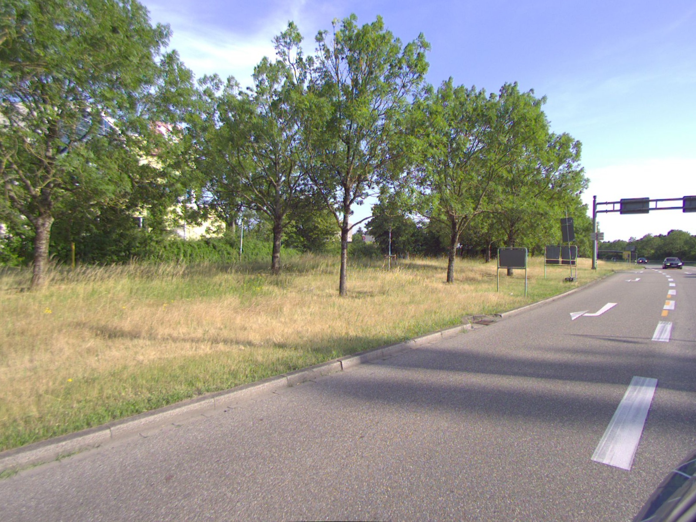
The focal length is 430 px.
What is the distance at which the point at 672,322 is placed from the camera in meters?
9.44

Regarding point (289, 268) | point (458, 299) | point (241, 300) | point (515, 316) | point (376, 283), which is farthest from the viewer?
point (289, 268)

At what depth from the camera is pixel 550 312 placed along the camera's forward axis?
1140cm

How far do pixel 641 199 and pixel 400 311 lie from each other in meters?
43.7

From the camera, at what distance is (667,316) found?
1054 cm

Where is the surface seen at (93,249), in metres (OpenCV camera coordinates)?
(-15.54, -0.66, 26.00)

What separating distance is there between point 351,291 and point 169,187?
7.36m

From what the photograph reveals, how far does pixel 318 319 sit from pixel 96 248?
907 inches

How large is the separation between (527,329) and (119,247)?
26.7 meters

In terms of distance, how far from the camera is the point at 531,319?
1026 cm

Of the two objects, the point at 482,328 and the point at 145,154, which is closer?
the point at 482,328

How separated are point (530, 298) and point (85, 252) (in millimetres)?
24678

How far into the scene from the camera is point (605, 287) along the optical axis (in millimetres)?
19830

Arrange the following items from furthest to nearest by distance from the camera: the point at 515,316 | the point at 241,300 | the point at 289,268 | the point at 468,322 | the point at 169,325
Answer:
1. the point at 289,268
2. the point at 241,300
3. the point at 515,316
4. the point at 468,322
5. the point at 169,325

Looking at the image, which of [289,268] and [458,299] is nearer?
[458,299]

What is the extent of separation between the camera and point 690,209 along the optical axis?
1613 inches

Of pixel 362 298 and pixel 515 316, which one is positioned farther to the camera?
pixel 362 298

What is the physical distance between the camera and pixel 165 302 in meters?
9.71

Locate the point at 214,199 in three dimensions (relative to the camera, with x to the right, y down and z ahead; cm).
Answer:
(-698, -309, 2239)

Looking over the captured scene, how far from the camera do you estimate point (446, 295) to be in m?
13.8

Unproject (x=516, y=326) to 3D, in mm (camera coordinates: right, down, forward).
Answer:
(3577, 1329, 9239)

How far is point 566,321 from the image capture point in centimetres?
996

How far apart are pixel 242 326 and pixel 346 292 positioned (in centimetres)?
646
